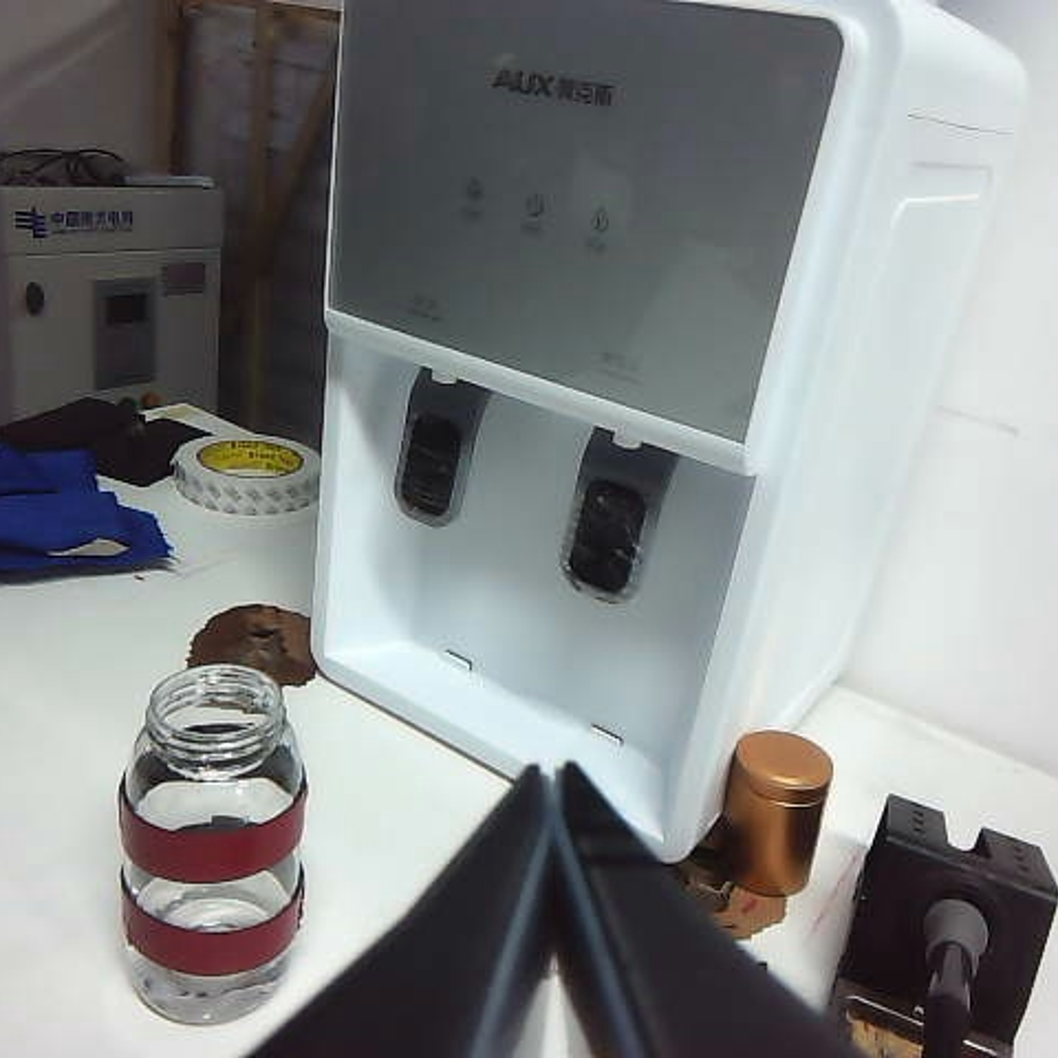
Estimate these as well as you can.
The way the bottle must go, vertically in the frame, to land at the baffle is up.
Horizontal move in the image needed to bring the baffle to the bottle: left.
